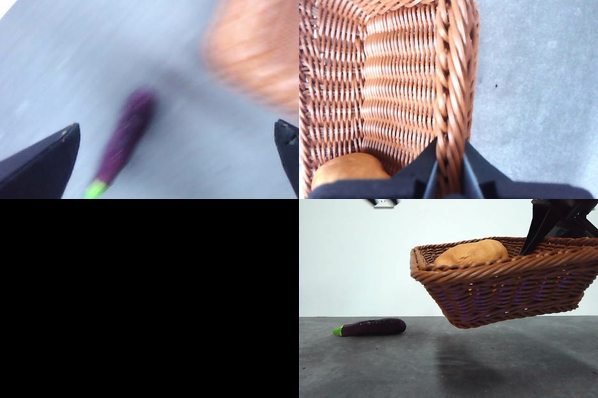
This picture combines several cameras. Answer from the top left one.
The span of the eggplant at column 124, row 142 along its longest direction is 15.6cm.
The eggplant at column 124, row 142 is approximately 3.8cm in width.
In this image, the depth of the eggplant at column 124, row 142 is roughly 38.9cm.
